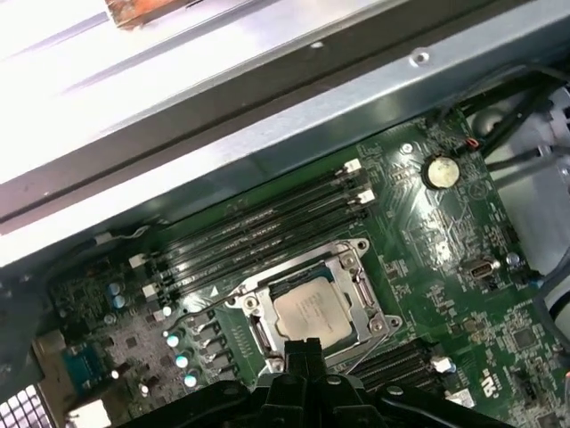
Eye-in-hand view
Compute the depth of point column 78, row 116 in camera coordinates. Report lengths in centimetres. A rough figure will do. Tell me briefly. Along the camera's viewing axis, point column 78, row 116 is 26 cm out.
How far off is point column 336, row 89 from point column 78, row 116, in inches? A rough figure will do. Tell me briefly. Straight-line distance, point column 78, row 116 to point column 336, row 89: 10 in.
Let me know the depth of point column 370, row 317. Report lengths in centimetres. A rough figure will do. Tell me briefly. Relative to the camera, point column 370, row 317 sits at a depth of 23 cm.
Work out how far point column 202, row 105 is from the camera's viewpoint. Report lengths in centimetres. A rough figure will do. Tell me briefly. Point column 202, row 105 has a depth from the camera of 8 cm.
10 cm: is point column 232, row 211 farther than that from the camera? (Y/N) Y
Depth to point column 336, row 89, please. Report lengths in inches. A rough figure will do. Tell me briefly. Point column 336, row 89 is at a depth of 3 in.
